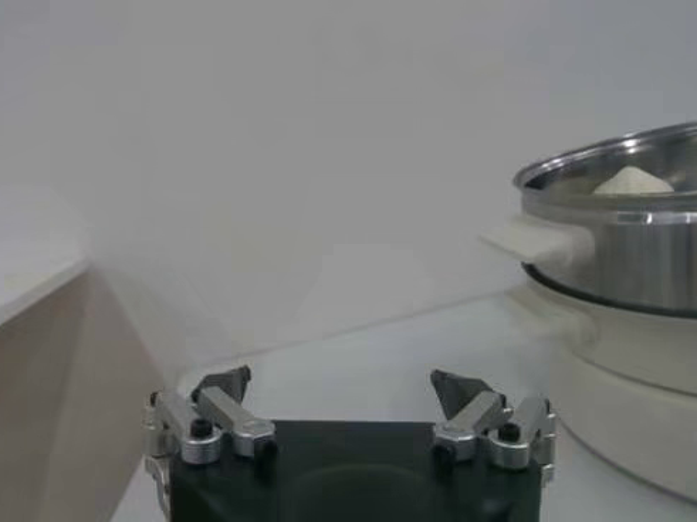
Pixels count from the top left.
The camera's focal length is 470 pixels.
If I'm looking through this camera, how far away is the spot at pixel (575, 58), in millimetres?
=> It's about 628 millimetres away.
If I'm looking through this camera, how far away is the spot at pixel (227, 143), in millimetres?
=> It's about 610 millimetres away.
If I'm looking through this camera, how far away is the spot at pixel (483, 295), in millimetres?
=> It's about 706 millimetres away.
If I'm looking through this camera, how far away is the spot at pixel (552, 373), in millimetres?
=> It's about 417 millimetres away.
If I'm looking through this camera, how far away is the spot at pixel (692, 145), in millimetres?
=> It's about 453 millimetres away.
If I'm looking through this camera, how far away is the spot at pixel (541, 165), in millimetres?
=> It's about 445 millimetres away.
